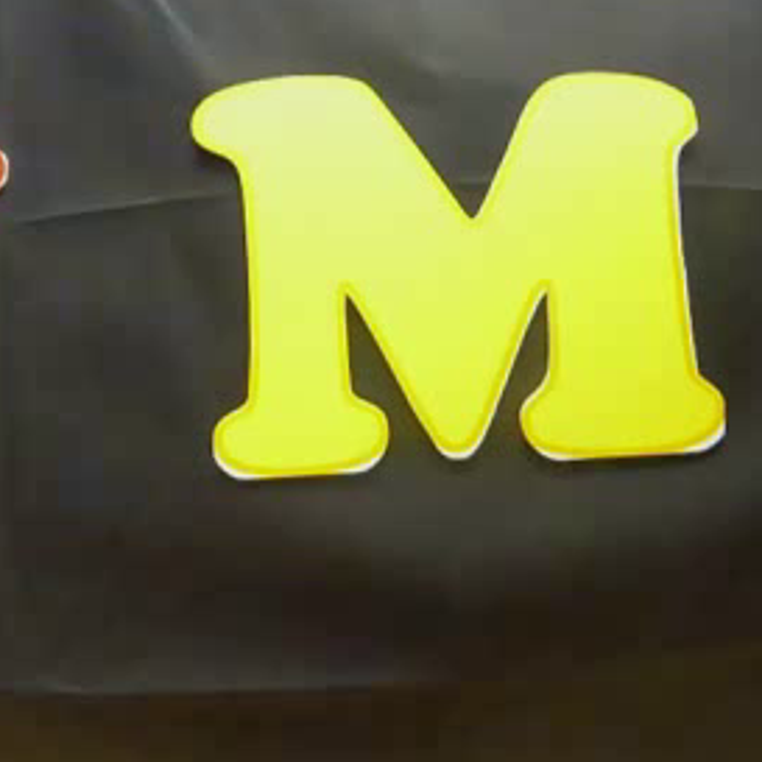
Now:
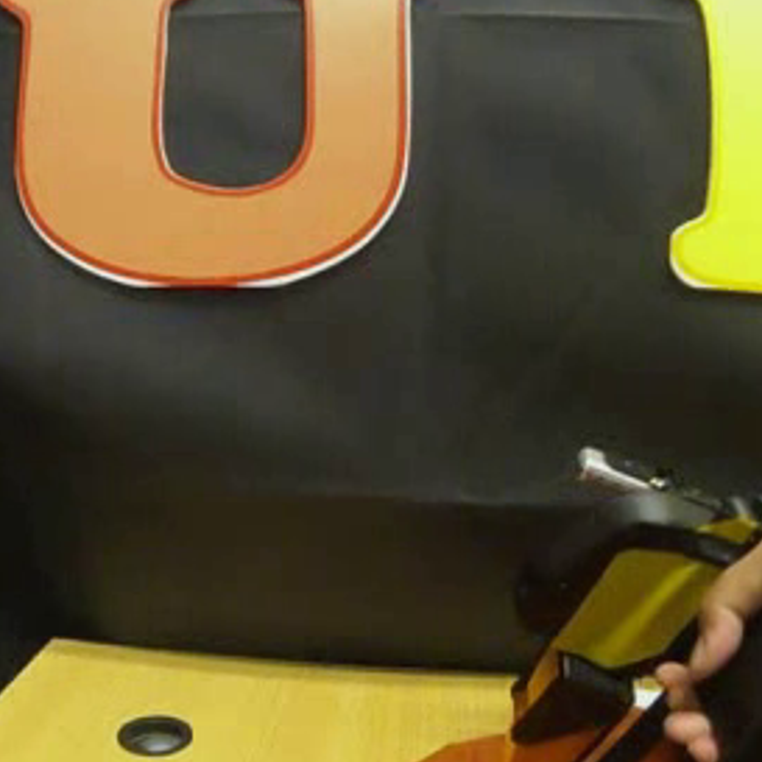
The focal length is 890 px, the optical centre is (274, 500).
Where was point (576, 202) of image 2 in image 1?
[128, 401]
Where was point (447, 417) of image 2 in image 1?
[36, 612]
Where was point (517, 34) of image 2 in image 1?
[72, 233]
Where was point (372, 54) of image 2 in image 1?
out of view
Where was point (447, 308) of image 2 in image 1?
[20, 513]
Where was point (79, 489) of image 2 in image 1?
out of view
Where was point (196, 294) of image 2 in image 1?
out of view
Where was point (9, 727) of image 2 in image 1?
out of view
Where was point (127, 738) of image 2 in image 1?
out of view
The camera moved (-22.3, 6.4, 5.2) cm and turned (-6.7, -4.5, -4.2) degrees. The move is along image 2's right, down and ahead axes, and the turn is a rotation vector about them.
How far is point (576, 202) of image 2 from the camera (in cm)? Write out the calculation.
Match in image 1: (128, 401)
Lens distortion: too large to triangulate
Depth ≈ 48.6 cm
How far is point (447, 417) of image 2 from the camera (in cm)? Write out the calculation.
Match in image 1: (36, 612)
Lens distortion: too large to triangulate
Depth ≈ 54.1 cm
